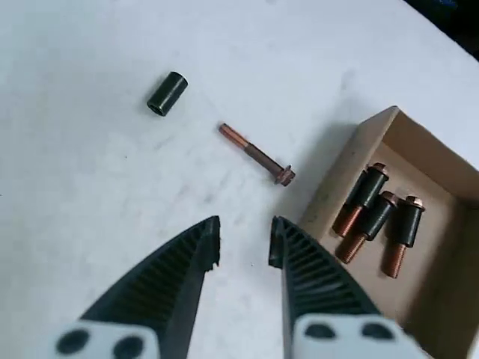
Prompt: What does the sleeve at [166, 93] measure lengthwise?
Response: 3.7cm

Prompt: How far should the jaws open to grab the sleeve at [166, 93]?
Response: 1.7cm

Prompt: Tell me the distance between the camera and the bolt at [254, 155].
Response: 28.4cm

